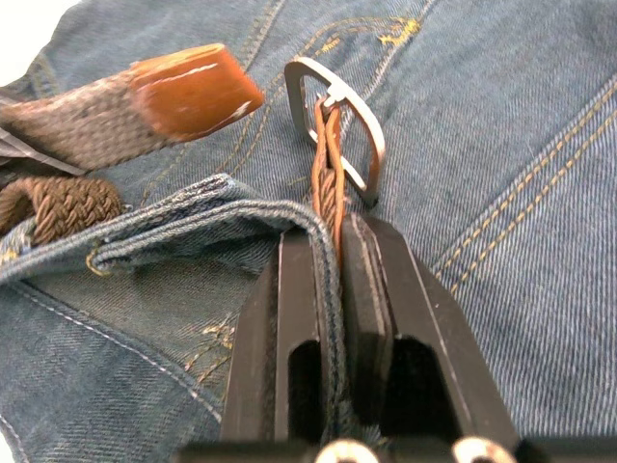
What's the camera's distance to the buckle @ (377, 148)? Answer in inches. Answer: 4.0 inches
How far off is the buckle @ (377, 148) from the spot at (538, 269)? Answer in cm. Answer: 5.1 centimetres
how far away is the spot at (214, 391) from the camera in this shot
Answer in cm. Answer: 9.6 centimetres
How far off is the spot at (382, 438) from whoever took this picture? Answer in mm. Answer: 66 millimetres
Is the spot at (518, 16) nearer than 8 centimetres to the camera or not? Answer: no
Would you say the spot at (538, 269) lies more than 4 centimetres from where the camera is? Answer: yes
